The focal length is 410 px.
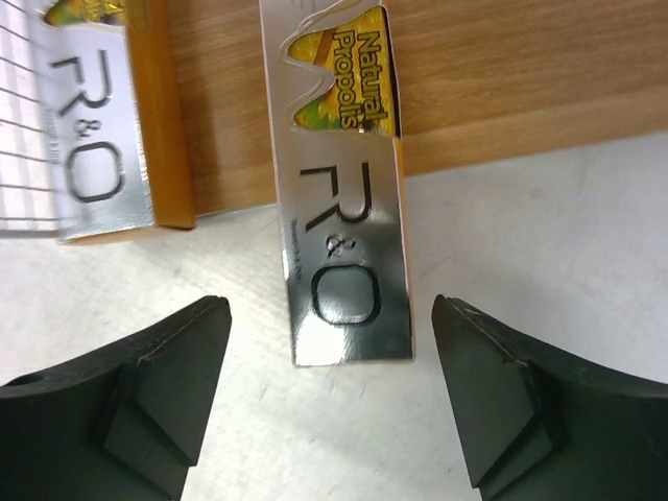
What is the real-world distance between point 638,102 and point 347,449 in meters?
0.21

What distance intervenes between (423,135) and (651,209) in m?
0.11

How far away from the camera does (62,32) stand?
16.7 centimetres

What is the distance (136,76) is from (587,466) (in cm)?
18.9

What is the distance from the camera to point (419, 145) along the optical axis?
0.607 ft

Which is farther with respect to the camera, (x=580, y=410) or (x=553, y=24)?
(x=553, y=24)

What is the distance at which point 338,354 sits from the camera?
0.505ft

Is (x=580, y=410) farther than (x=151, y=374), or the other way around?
(x=151, y=374)

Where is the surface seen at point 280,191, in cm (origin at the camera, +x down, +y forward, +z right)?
(-2.2, 15.6, -1.9)

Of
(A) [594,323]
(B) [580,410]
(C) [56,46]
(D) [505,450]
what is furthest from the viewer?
(A) [594,323]

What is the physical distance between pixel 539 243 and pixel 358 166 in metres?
0.10

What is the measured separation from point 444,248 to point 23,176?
7.26 inches

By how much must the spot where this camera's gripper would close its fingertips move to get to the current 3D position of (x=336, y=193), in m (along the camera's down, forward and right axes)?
(-0.039, 0.003, 0.005)

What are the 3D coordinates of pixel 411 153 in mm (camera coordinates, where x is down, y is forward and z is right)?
(-43, 185, 36)

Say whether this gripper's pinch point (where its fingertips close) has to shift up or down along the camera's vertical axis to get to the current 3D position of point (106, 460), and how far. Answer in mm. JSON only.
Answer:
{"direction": "down", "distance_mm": 20}

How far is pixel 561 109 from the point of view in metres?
0.17

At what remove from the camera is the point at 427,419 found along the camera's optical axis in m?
0.20

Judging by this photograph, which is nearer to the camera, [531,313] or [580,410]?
[580,410]

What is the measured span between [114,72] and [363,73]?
0.10 meters

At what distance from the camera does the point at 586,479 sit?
0.216 feet

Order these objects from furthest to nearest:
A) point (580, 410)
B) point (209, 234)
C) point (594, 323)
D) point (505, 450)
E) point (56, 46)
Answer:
point (209, 234) → point (594, 323) → point (56, 46) → point (505, 450) → point (580, 410)

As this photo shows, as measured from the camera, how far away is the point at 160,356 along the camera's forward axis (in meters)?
0.10

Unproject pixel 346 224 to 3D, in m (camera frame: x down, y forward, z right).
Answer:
(-0.009, 0.152, 0.005)

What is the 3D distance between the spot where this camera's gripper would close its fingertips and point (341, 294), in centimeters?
0.8

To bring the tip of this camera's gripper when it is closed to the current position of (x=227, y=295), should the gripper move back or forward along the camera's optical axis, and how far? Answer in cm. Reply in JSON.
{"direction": "forward", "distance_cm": 7.0}

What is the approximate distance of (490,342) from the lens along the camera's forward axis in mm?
100

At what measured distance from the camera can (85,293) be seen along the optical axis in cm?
23.4
